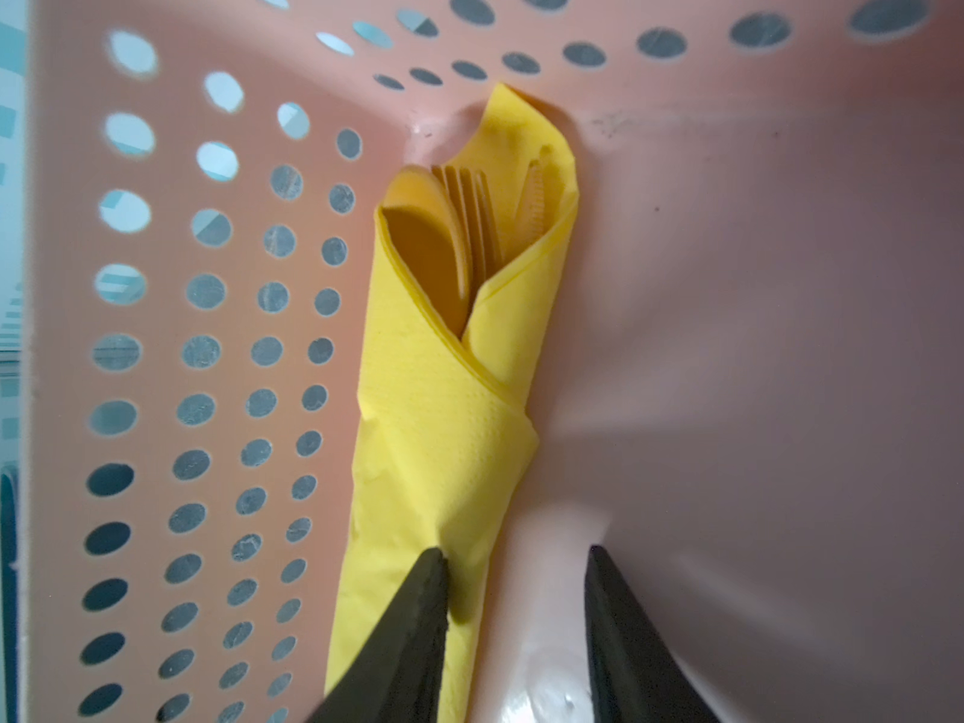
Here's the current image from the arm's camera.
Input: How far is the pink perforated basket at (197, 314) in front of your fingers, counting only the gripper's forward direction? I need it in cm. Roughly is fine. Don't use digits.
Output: Four centimetres.
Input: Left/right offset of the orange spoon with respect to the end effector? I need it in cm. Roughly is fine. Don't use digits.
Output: Left two centimetres.
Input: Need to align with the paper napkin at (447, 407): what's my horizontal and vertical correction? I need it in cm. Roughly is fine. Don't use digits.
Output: Left one centimetre, then up four centimetres.
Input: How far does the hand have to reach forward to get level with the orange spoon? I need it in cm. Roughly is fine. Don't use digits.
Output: Four centimetres.
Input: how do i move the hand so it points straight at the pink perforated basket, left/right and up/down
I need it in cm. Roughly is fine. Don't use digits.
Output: Left eight centimetres, then up five centimetres.
